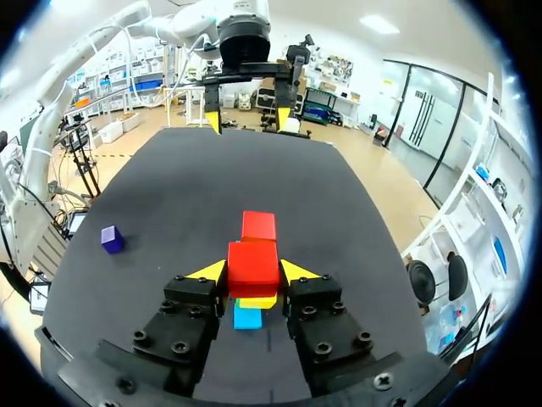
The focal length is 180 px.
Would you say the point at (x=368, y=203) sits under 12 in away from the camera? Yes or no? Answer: no
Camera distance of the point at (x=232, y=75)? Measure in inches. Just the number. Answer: 8.8
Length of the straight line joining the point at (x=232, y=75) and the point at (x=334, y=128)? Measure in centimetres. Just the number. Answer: 401.4
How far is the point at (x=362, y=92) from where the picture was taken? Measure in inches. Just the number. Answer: 137.1
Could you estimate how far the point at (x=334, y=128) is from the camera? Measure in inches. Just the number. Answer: 140.5
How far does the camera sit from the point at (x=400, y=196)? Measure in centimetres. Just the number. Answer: 192.2
